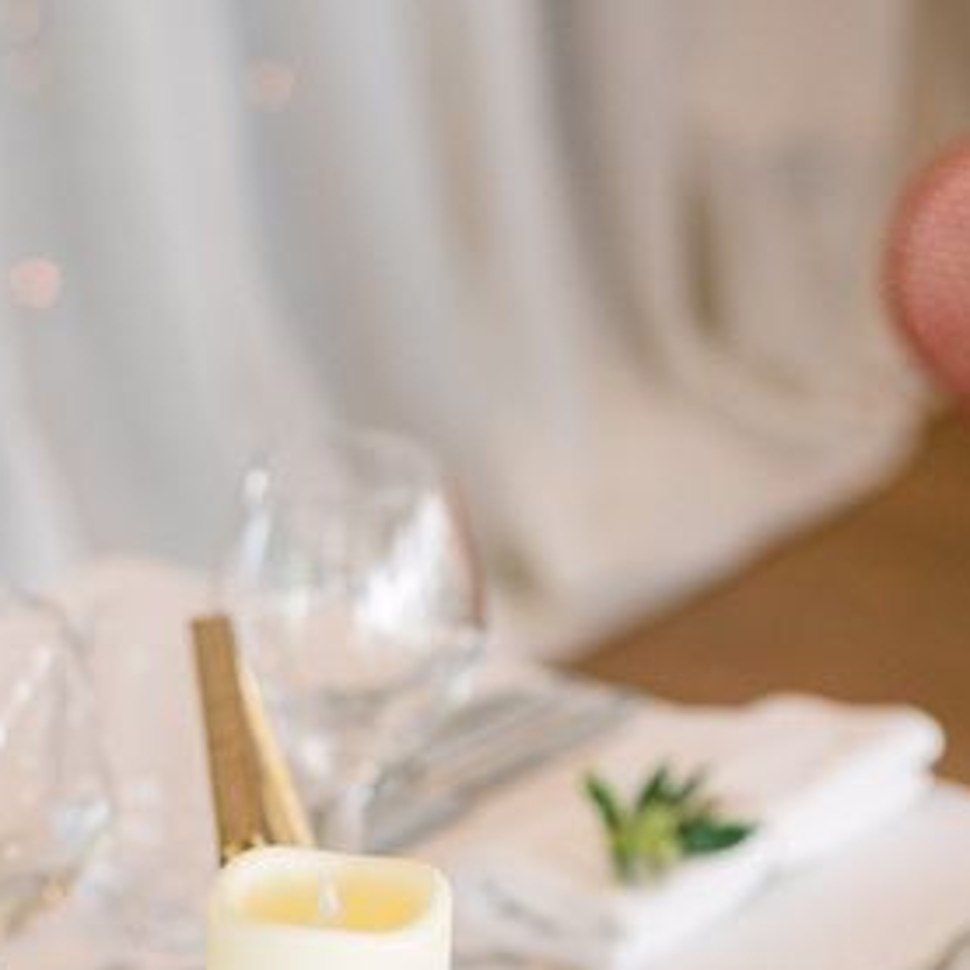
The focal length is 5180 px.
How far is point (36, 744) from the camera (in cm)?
180.2
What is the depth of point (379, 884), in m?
1.311
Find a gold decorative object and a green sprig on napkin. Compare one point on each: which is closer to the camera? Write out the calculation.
Gold decorative object: at (243, 751), depth: about 163.8 cm
Green sprig on napkin: at (663, 824), depth: about 200.9 cm
Compare the depths: 163.8 < 200.9
Closer to the camera: gold decorative object
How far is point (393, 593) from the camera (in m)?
1.982
